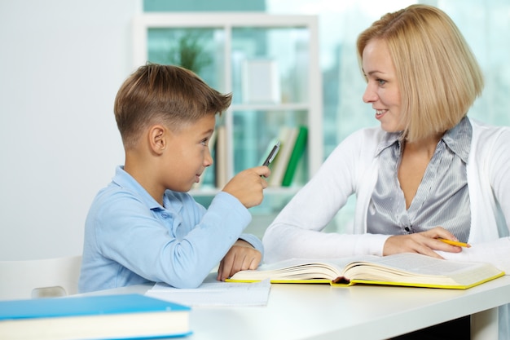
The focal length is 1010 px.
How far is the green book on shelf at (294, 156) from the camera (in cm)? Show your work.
Edges: (306, 126), (286, 187)
Physical size ≈ 20.6 cm
Size in pixels = √((306 − 286)² + (187 − 126)²) = 64 px
Depth = focal length × physical size ÷ size in pixels = 1010 × 20.6 ÷ 64 = 325.1 cm
